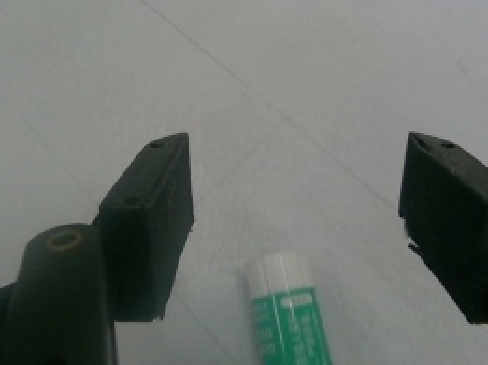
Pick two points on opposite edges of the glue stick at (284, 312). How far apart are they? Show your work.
True span ≈ 2.4 cm
Edge pixels: (254, 319), (316, 305)
Span in pixels = √((316 - 254)² + (319 - 305)²) = 64 px
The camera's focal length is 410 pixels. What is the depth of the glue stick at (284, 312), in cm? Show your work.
Distance = focal length · true span / span in pixels = 410 · 2.4 / 64 = 15.4 cm
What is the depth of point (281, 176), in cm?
18.9
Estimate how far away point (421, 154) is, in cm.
8.9
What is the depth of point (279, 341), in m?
0.145
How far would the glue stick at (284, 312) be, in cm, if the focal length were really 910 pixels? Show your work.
Distance = focal length · true span / span in pixels = 910 · 2.4 / 64 = 34.1 cm
